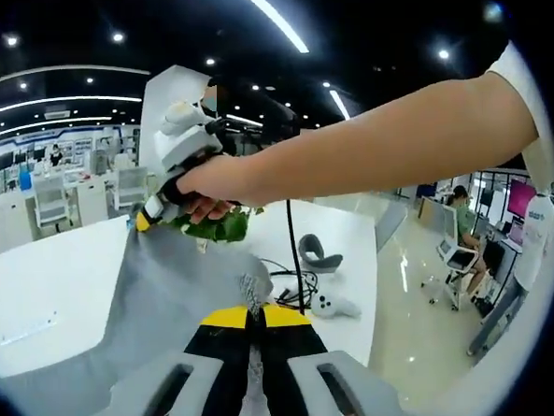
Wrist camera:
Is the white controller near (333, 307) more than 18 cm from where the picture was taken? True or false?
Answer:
true
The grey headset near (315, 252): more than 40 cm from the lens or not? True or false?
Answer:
true
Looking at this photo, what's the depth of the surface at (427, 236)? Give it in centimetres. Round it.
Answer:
~350 cm
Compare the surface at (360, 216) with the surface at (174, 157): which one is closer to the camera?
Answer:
the surface at (174, 157)
